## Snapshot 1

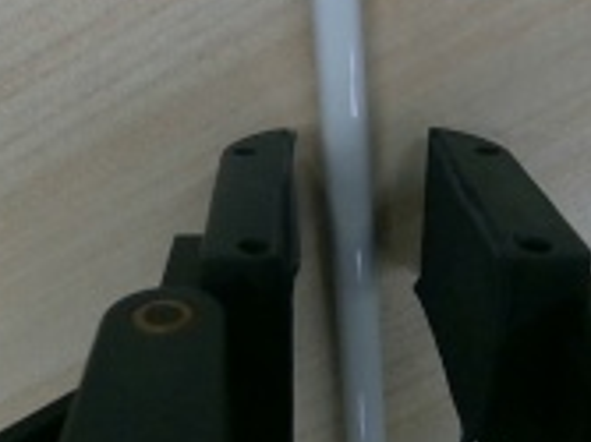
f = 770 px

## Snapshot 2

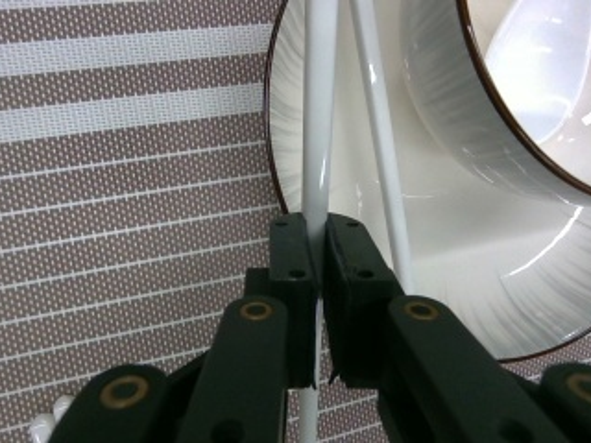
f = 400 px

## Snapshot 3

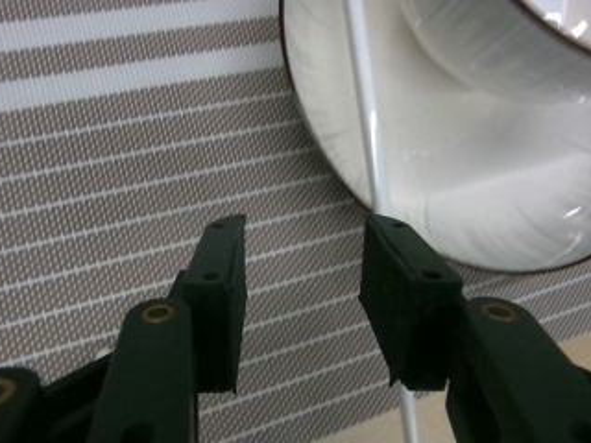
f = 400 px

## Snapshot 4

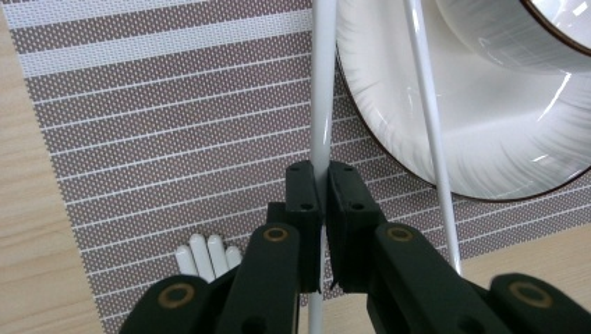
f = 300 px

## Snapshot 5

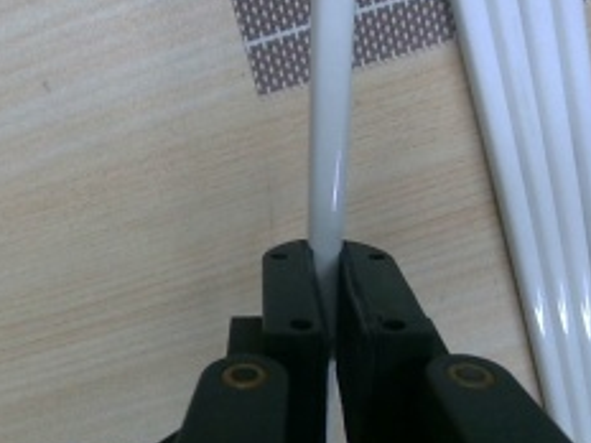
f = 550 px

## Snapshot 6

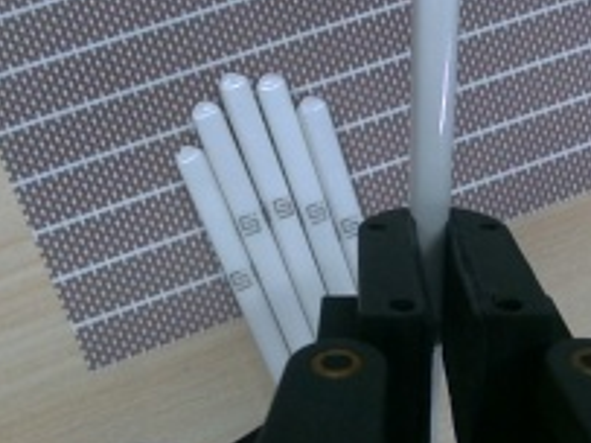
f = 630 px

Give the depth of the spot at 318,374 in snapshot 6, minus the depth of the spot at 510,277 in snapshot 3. -12.0 cm
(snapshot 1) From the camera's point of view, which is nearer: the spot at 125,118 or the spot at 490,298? the spot at 490,298
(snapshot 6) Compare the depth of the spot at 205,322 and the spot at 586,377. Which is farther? the spot at 205,322
